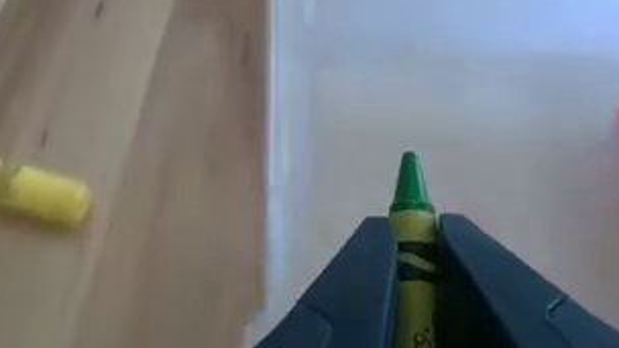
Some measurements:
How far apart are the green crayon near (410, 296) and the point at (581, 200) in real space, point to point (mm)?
89 millimetres
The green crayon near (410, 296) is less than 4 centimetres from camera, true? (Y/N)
N
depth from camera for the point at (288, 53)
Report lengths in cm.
18.0 centimetres
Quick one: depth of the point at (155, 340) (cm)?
13.4 centimetres
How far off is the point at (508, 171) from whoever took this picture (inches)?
6.4 inches
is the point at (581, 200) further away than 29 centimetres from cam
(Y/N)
N
